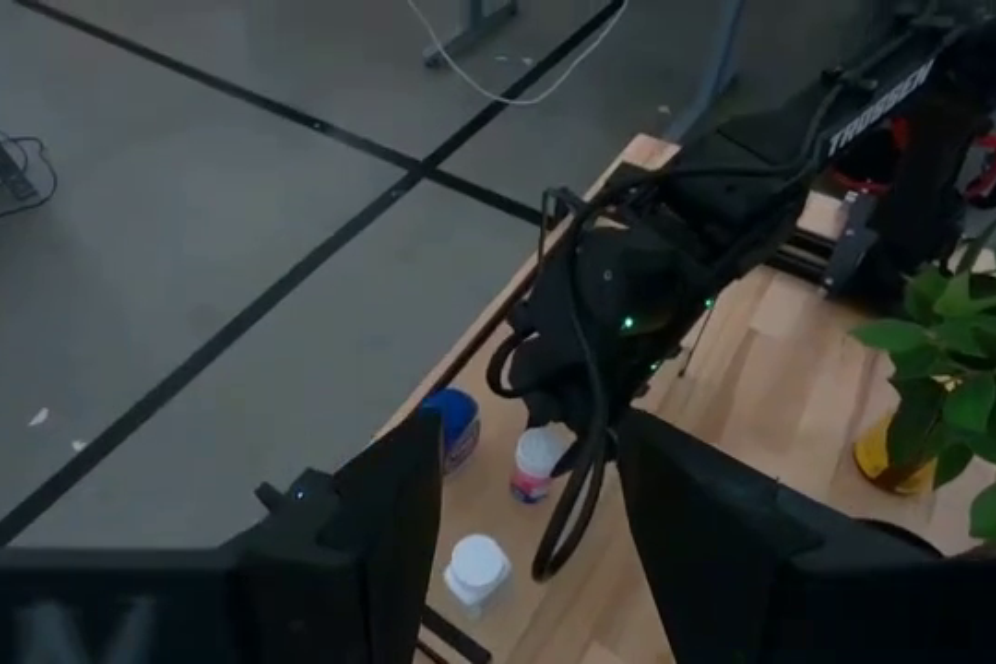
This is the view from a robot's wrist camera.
Query: Fingertips to the plant, what's the distance? (in centimeters)
Result: 26.8 centimeters
Query: Fingertips to the white bottle near (478, 565), what's the distance? (in centimeters)
Result: 36.5 centimeters
